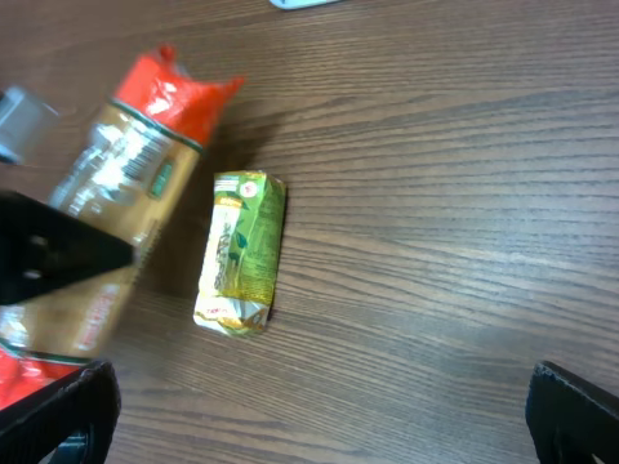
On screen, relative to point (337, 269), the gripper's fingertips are lower.
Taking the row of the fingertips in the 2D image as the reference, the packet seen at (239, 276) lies above it.
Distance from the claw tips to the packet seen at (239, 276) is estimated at 25.5 centimeters.
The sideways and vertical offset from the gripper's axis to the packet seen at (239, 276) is 6.9 centimeters left and 10.5 centimeters down.
